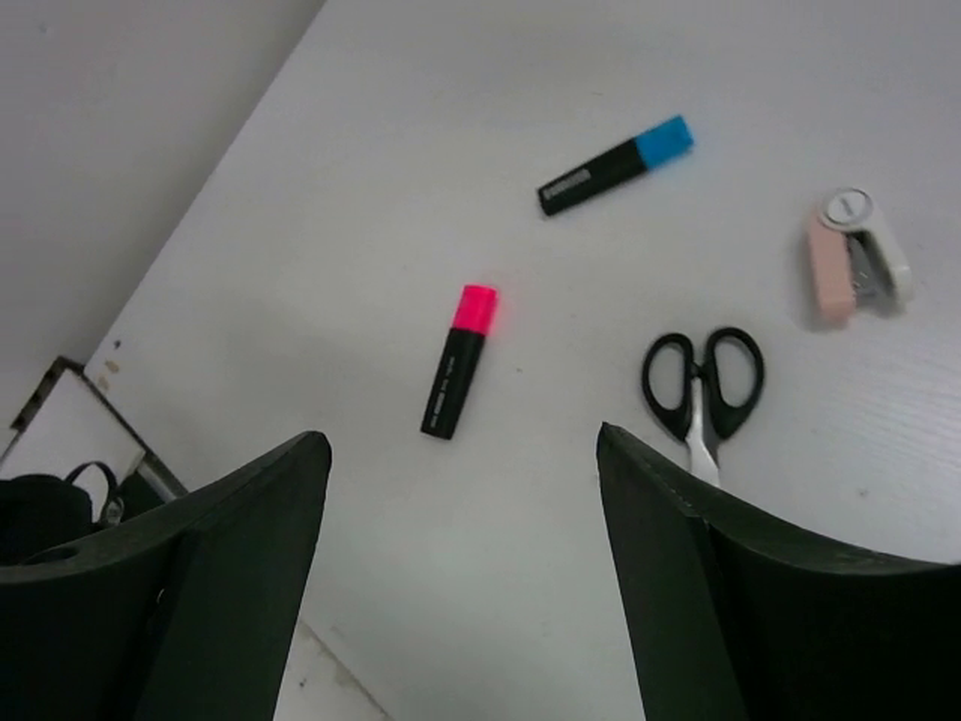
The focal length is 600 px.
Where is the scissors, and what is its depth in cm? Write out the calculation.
Location: (701, 421)
Opposite edges: (643, 367), (748, 417)
Size in pixels = sqrt((748 - 643)^2 + (417 - 367)^2) = 116 px
Real size ≈ 6.3 cm
Depth = focal length * real size / size in pixels = 600 * 6.3 / 116 = 32.6 cm
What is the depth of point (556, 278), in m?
0.392
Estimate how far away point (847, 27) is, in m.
0.358
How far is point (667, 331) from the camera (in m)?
0.345
